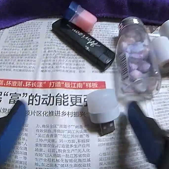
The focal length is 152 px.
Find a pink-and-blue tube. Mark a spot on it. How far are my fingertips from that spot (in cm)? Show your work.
Where the fingertips would meet: pixel (76, 102), depth ≈ 13.1 cm
Pink-and-blue tube: pixel (80, 16), depth ≈ 15.6 cm
Ahead = object depth - fingertip depth = 15.6 - 13.1 = 2.5 cm
Right of the fingertips ≈ 0.4 cm
Down from the fingertips ≈ -8.4 cm
Total distance = sqrt(ahead^2 + right^2 + down^2) = sqrt(2.5^2 + 0.4^2 + (-8.4)^2) = 8.8 cm
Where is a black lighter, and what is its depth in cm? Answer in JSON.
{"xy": [83, 44], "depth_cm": 15.2}
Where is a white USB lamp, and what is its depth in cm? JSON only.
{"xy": [103, 108], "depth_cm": 10.4}
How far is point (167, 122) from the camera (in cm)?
11.7
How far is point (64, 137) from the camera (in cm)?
10.8
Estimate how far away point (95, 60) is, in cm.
14.6
